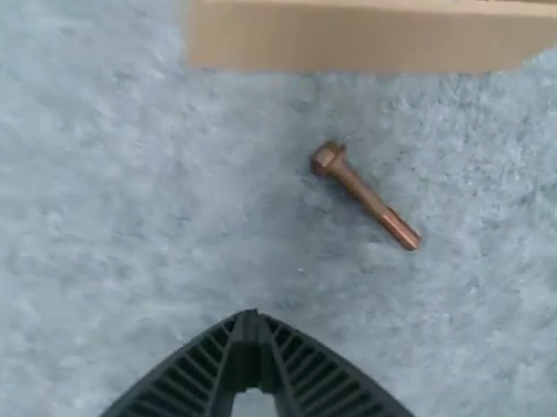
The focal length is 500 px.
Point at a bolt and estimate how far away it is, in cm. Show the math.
Pixel: (366, 196)
Edges: (318, 148), (418, 247)
Apparent size = sqrt((418 - 318)^2 + (247 - 148)^2) = 141 px
Real size: about 7.6 cm
Distance from the camera = focal length * real size / apparent size = 500 * 7.6 / 141 = 27.0 cm
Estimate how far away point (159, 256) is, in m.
0.241
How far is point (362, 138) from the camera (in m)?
0.273
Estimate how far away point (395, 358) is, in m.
0.269
